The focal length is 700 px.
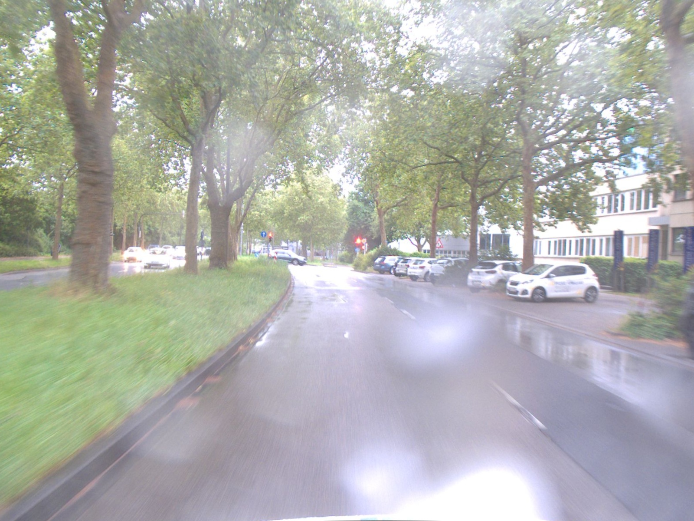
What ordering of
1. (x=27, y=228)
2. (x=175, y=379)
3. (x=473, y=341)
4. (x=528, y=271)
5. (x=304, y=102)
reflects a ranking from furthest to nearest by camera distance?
(x=27, y=228)
(x=304, y=102)
(x=528, y=271)
(x=473, y=341)
(x=175, y=379)

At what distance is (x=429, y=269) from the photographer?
44680 mm

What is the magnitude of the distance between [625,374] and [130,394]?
258 inches

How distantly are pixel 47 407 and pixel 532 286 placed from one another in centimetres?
2254

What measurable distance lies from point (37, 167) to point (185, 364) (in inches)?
1803

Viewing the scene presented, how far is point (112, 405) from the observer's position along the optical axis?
654 centimetres

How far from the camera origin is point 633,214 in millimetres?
44269

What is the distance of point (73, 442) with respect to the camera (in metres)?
4.90

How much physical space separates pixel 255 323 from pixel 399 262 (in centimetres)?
3755

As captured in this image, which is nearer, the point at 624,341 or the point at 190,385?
the point at 190,385

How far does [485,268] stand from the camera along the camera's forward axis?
98.7 ft

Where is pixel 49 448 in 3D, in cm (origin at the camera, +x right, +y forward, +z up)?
(-195, 470, -117)

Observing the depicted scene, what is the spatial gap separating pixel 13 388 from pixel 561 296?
2365 cm

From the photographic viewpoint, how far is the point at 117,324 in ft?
32.5

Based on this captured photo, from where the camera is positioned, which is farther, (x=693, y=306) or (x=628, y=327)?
(x=628, y=327)

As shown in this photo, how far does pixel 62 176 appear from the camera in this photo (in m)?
51.8

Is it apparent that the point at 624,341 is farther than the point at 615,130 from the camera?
No

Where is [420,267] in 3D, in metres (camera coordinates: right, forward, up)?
(4.68, 44.43, -0.44)

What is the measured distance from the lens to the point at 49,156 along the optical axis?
143 feet

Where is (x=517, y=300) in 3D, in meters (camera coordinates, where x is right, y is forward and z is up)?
(5.92, 24.07, -1.31)

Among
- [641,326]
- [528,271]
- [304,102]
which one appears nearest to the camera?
[641,326]

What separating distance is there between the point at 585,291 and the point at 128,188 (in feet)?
165

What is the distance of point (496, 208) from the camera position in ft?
141
